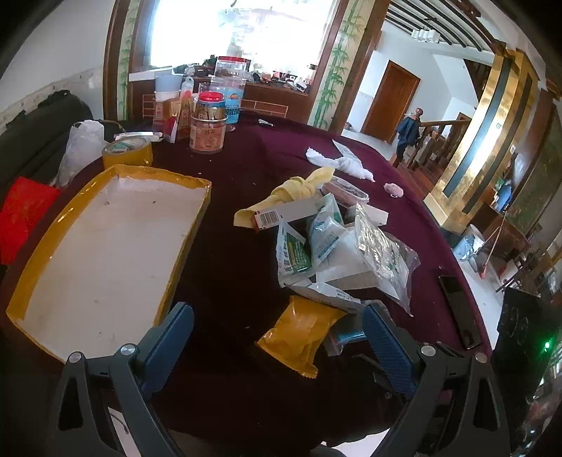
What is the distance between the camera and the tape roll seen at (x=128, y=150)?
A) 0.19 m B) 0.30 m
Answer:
B) 0.30 m
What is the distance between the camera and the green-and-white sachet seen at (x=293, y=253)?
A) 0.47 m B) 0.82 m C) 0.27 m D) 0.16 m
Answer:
C) 0.27 m
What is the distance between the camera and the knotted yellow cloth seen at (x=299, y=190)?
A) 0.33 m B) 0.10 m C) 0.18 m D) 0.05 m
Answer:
A) 0.33 m
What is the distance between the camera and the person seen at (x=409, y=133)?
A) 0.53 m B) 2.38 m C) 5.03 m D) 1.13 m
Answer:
B) 2.38 m
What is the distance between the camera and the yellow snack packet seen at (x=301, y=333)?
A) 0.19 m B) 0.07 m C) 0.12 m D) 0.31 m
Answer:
A) 0.19 m
